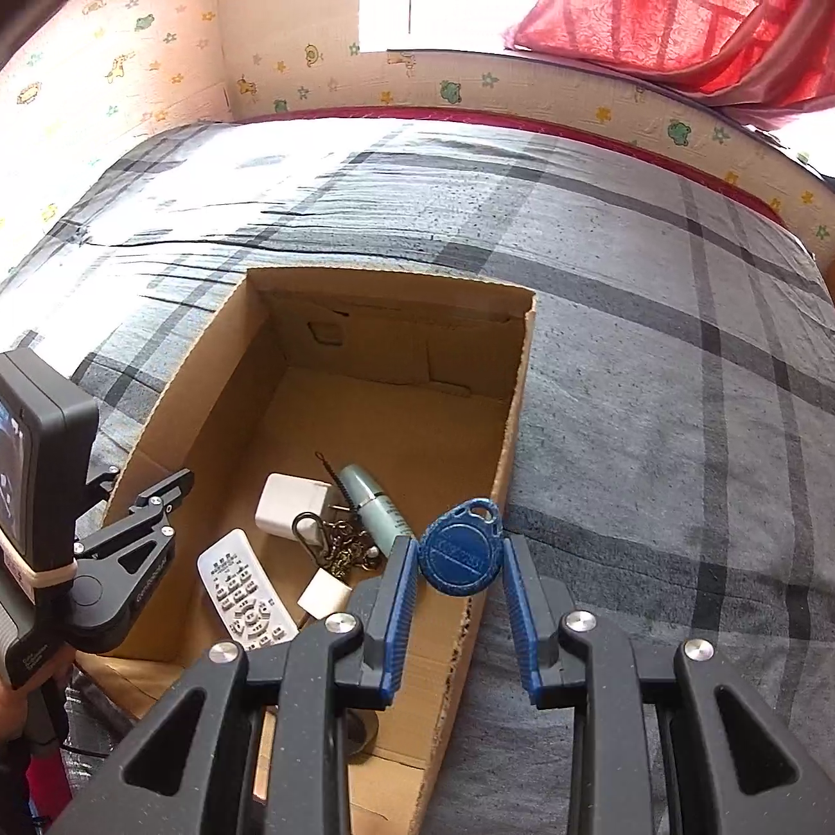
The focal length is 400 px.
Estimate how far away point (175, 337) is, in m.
0.362
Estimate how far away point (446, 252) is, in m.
0.431
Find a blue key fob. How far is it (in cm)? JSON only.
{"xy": [462, 556], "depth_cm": 12.2}
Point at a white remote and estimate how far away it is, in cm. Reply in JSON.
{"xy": [243, 595], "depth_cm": 22.1}
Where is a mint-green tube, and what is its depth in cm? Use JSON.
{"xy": [375, 505], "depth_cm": 25.0}
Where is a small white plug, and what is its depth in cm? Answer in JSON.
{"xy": [325, 595], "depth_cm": 22.1}
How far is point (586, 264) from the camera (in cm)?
43.6
